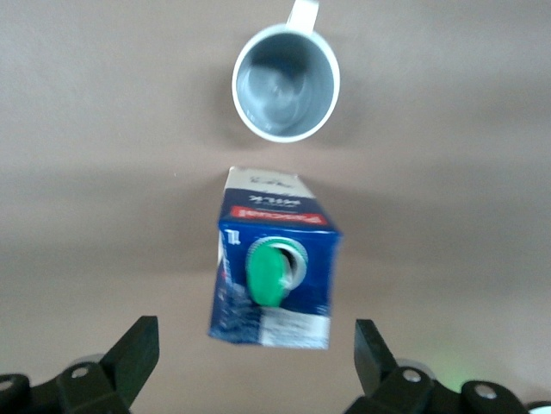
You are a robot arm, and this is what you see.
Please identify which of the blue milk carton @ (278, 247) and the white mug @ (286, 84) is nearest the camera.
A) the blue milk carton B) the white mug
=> A) the blue milk carton
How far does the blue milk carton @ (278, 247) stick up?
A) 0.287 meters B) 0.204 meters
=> B) 0.204 meters
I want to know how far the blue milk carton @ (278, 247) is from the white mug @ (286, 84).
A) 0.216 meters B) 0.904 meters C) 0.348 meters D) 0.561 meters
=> A) 0.216 meters
